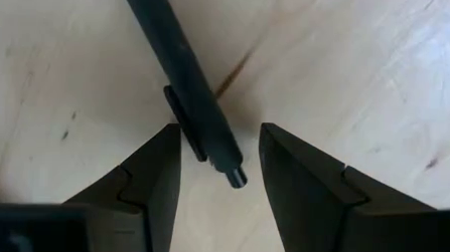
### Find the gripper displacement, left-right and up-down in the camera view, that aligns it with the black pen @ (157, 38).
17 mm left, 35 mm up

